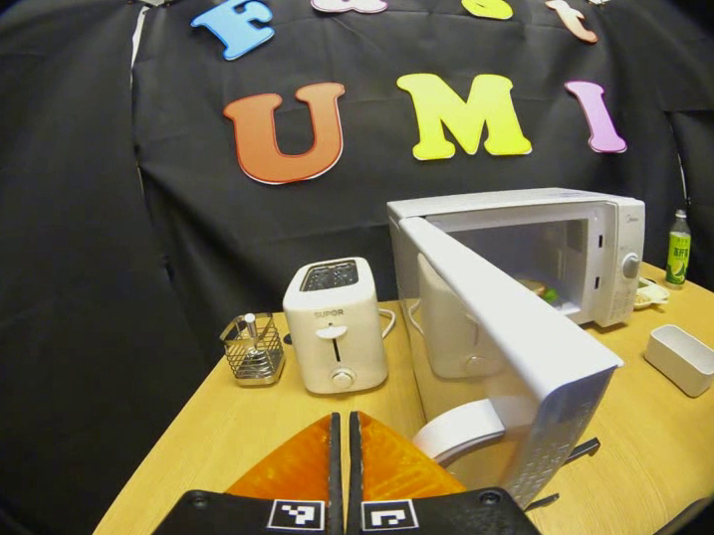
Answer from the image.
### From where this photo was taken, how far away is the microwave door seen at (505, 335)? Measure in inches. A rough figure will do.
~4 inches.

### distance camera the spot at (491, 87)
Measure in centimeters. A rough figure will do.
~69 centimeters.

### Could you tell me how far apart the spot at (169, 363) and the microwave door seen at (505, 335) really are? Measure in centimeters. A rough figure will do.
~80 centimeters.

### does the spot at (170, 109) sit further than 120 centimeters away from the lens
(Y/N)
N.

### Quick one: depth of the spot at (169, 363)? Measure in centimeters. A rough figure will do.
~66 centimeters.

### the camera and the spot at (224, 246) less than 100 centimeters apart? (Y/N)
Y.

